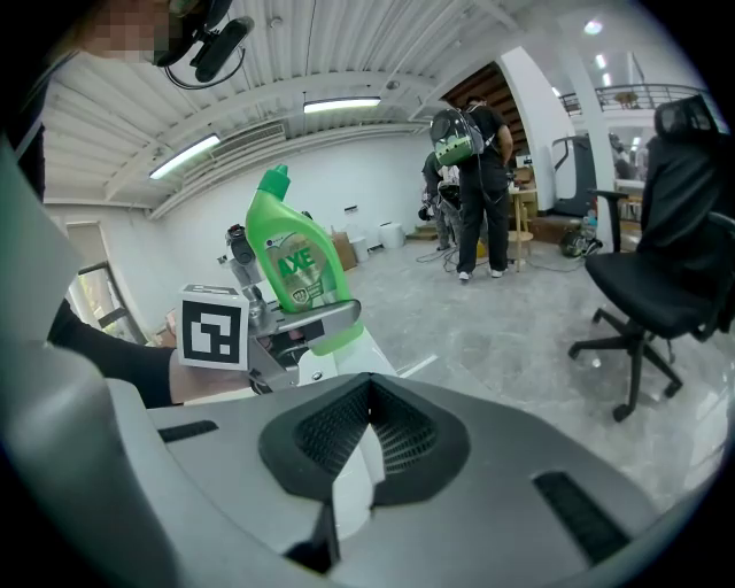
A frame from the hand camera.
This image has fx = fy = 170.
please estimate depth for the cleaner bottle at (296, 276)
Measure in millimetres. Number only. 183
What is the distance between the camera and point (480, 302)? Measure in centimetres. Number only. 112.3
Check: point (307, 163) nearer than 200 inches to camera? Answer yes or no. Yes
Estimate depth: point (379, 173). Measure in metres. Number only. 3.350
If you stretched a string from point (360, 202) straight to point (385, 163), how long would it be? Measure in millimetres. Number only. 1093
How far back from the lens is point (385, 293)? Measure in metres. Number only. 1.717
